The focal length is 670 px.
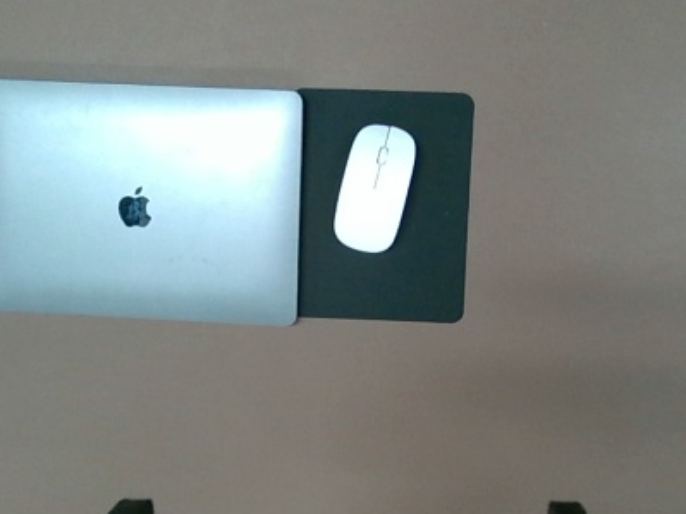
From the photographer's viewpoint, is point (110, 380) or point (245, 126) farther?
point (110, 380)

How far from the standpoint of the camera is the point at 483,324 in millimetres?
612

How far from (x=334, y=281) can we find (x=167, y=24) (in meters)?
0.27

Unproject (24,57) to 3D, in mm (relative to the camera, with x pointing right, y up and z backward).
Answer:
(-285, 179, -626)

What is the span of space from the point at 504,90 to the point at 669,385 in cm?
31.5

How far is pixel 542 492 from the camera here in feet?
2.04

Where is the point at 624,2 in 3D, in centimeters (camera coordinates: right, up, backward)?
(24.6, 22.2, -57.2)

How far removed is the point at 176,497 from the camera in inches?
25.89

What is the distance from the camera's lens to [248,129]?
0.60m

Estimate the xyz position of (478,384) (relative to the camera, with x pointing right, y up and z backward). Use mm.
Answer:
(129, -120, -618)

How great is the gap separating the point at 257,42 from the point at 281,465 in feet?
1.29

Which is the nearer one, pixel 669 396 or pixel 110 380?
pixel 669 396

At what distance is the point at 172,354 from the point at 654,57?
0.52 meters

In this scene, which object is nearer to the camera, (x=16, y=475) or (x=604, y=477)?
(x=604, y=477)

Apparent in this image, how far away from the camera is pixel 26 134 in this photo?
62.7cm

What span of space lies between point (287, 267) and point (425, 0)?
0.27 m

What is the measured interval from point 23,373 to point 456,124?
0.47 metres

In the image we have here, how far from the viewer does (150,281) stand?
0.63 meters

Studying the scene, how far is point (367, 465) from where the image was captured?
25.05 inches

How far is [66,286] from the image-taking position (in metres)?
0.64

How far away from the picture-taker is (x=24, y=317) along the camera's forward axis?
0.65 meters
